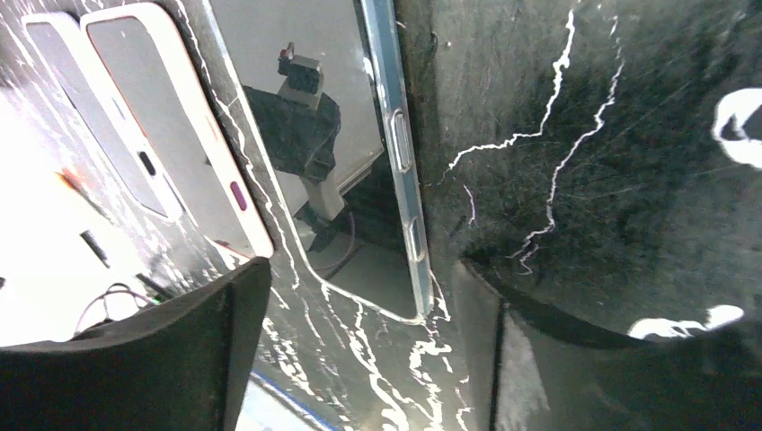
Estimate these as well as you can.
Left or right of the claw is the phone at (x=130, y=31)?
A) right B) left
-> B
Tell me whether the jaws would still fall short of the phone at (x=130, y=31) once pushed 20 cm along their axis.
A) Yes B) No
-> B
